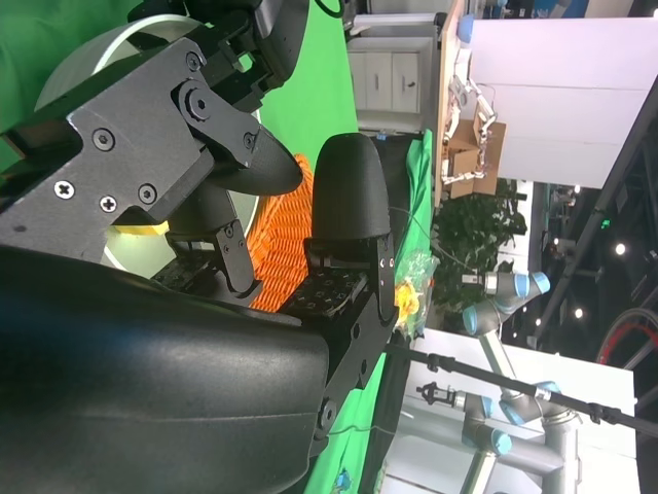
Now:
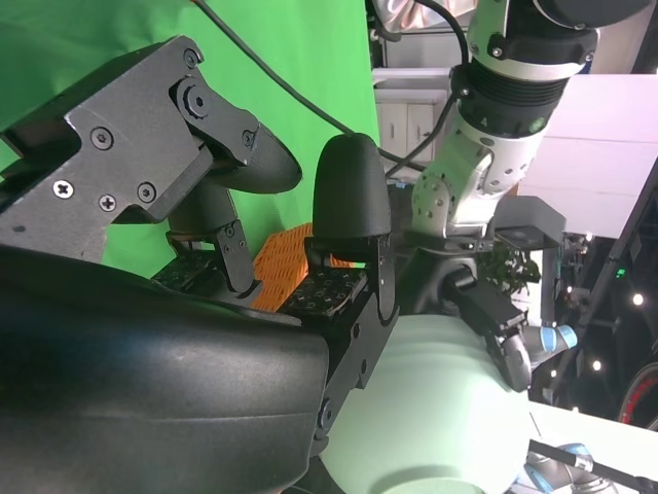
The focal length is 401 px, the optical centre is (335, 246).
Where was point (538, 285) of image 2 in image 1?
[525, 237]
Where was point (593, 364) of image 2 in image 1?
[575, 312]
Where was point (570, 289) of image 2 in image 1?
[556, 241]
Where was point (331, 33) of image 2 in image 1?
out of view
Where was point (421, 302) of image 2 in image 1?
hidden
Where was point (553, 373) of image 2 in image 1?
[538, 321]
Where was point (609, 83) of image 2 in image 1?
[598, 27]
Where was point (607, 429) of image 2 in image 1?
[583, 369]
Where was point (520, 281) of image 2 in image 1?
[507, 233]
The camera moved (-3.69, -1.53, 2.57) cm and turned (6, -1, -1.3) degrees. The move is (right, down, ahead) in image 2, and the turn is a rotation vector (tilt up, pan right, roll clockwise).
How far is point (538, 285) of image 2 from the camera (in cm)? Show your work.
Match in image 1: (525, 237)
Lens distortion: small
Corrected for the turn = (525, 237) rotated by (-6, 1, 1.3) degrees = (534, 284)
Disparity in x = 534 − 538 = -4 px, too small to triangulate
Depth by eye ≈ 466.0 cm
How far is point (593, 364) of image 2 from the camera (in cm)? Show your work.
Match in image 1: (575, 312)
Lens distortion: small
Corrected for the turn = (575, 312) rotated by (-6, 1, 1.3) degrees = (588, 363)
Disparity in x = 588 − 593 = -5 px, too small to triangulate
Depth by eye ≈ 474.3 cm
